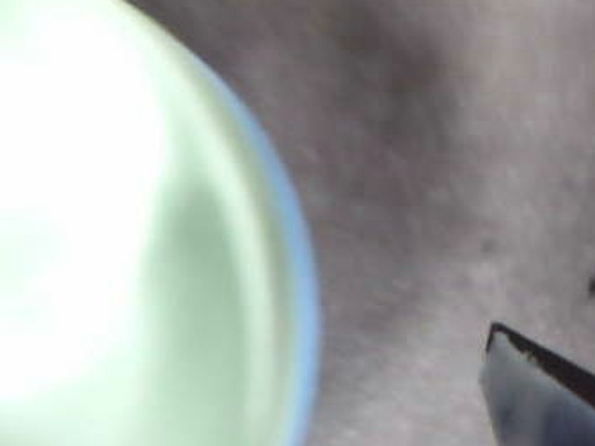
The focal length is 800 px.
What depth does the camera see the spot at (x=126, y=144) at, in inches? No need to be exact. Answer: 8 in
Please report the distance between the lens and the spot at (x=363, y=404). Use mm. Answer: 198 mm
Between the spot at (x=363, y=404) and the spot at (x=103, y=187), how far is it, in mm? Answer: 83 mm
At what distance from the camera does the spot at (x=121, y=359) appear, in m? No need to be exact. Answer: 0.20 m
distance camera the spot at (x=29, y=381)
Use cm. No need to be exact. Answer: 20 cm
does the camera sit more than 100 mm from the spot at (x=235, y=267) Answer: yes
